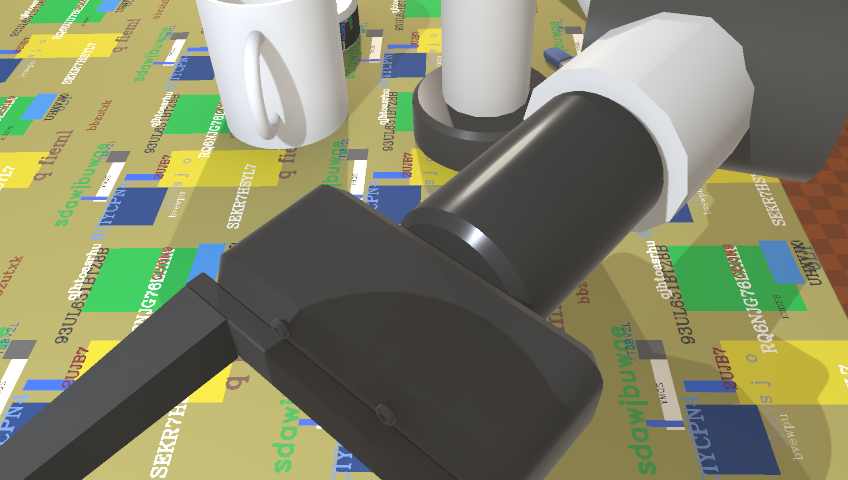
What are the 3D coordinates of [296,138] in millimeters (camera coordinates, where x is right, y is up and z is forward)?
(-89, 71, 527)

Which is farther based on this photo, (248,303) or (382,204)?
(382,204)

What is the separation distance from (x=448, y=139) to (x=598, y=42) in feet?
0.837

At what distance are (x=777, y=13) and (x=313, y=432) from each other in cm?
26.7

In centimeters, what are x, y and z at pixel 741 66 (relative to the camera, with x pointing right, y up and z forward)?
(9.8, 5.3, 23.1)

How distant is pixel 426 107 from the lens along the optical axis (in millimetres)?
501

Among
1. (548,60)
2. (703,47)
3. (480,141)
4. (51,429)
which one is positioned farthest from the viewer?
(548,60)

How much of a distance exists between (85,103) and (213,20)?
0.561 ft

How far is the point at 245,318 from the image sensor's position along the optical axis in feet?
0.597

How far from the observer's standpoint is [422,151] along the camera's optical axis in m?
0.517

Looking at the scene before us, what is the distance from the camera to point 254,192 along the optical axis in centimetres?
49.8

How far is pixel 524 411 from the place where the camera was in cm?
15.7

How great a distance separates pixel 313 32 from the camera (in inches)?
19.03

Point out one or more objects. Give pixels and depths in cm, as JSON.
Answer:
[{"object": "mug", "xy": [286, 69], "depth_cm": 48.9}]

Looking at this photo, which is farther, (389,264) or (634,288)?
(634,288)

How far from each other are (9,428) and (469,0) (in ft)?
1.102

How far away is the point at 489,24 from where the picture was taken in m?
0.446

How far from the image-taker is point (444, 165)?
50.4 centimetres
